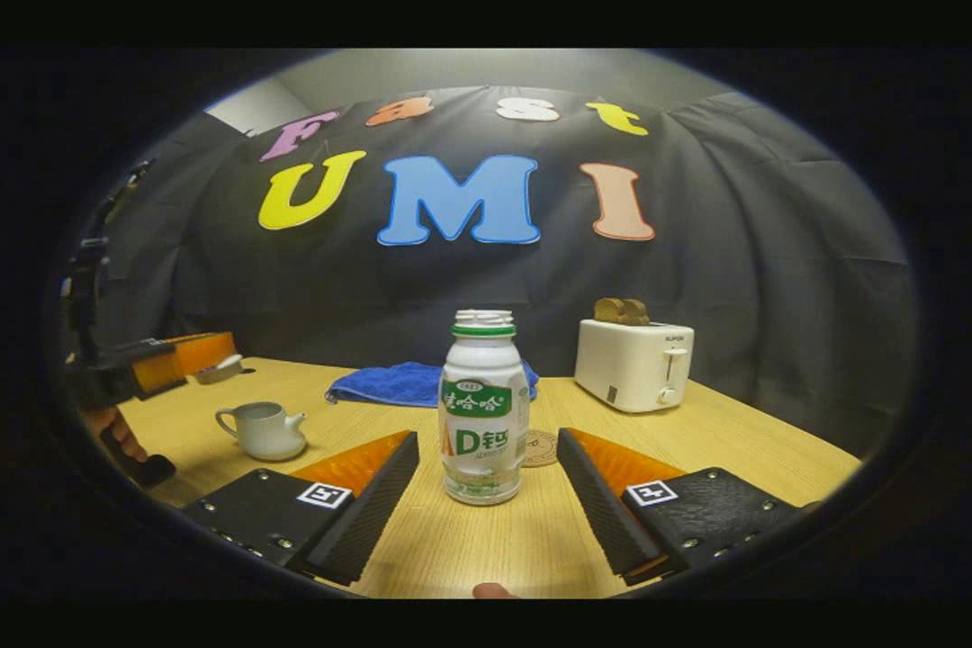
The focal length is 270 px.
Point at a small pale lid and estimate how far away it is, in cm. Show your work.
Location: (479, 322)
Endpoints: (455, 322), (512, 322)
Size in pixels = 512 - 455 = 57 px
True size ≈ 3.6 cm
Distance = focal length · true size / size in pixels = 270 · 3.6 / 57 = 17.1 cm
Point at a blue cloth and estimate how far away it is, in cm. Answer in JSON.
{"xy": [407, 383], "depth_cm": 45.2}
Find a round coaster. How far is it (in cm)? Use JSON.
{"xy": [543, 442], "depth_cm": 29.9}
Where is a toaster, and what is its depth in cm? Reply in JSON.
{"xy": [634, 358], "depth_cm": 33.7}
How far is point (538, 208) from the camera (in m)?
0.51
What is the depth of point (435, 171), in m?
0.49
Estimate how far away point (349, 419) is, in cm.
34.6
